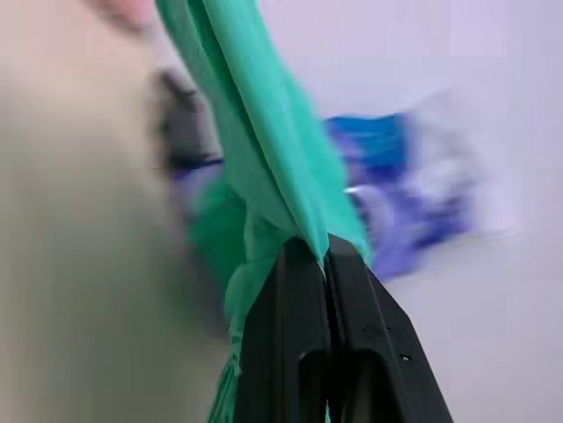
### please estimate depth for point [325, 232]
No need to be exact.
roughly 3 in

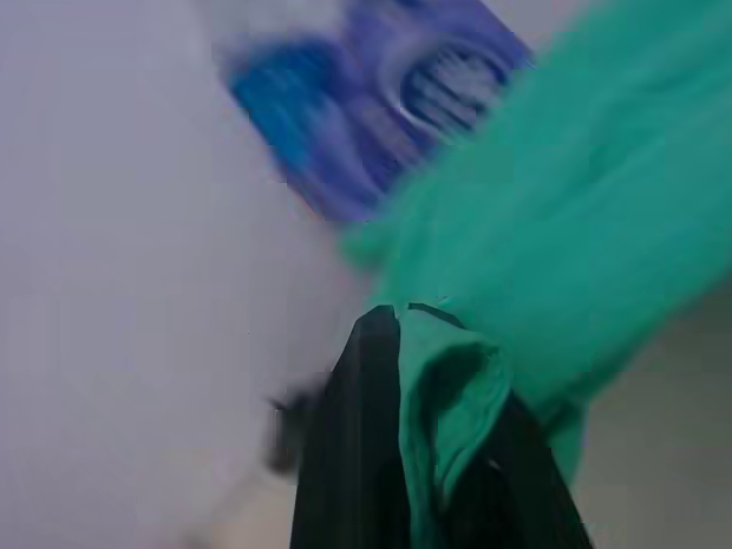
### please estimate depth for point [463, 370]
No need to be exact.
roughly 3 in

